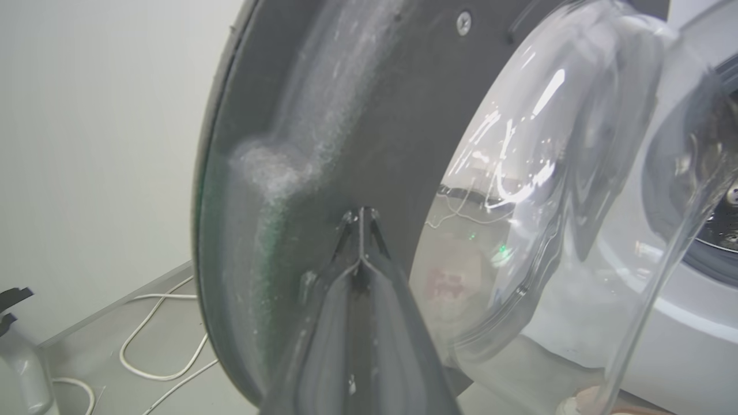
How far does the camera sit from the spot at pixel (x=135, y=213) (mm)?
686 mm

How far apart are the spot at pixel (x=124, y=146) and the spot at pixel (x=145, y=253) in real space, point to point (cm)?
30.0 cm

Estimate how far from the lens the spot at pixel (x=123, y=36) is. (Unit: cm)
53.6 cm

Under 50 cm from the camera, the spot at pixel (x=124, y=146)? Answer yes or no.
No

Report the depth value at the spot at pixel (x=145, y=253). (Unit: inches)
29.4 in

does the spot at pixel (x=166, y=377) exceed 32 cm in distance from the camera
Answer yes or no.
Yes

